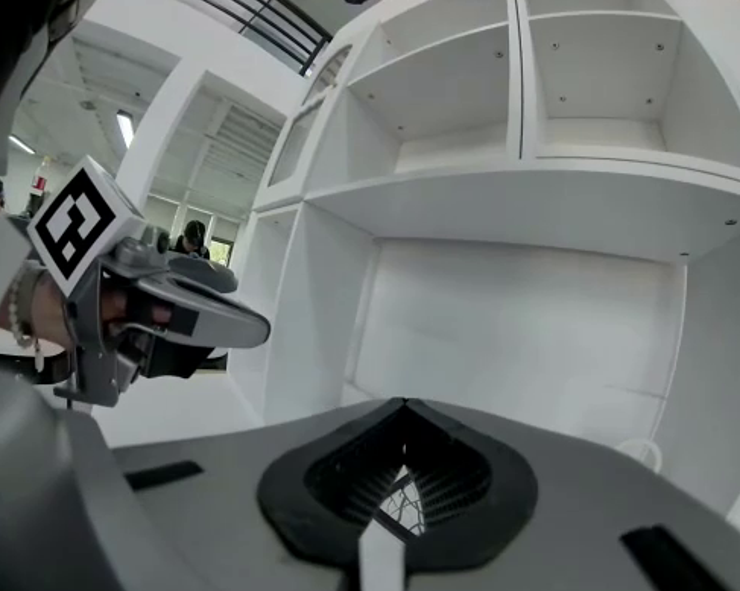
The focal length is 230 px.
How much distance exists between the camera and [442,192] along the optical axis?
0.278 meters

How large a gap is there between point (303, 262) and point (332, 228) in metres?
0.104

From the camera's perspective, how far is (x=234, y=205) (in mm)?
4515

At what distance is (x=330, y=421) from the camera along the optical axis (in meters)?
0.087

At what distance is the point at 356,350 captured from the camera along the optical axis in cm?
65.8

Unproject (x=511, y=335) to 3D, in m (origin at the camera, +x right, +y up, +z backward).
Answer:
(0.271, -0.079, -0.387)

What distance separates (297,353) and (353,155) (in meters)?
0.484

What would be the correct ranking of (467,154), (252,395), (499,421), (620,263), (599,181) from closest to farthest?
(499,421)
(599,181)
(620,263)
(467,154)
(252,395)

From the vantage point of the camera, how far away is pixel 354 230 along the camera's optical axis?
0.567 m

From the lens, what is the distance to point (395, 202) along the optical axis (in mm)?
358

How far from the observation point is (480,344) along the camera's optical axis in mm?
427

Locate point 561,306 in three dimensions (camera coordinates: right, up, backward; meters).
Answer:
(0.344, -0.021, -0.328)

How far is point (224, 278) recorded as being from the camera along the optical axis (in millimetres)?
962

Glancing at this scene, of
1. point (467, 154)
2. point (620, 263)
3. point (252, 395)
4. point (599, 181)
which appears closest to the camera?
point (599, 181)

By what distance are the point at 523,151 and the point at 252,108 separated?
2.255 metres

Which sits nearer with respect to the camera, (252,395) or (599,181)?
(599,181)

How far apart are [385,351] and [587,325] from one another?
0.460 metres

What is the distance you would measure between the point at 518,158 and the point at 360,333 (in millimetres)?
565

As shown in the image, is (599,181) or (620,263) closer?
(599,181)

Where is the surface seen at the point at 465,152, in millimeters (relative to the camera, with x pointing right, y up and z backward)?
(224, 354, -473)

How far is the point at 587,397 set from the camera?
0.902 feet

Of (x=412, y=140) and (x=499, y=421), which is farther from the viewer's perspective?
(x=412, y=140)

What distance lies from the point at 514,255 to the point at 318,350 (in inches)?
19.17
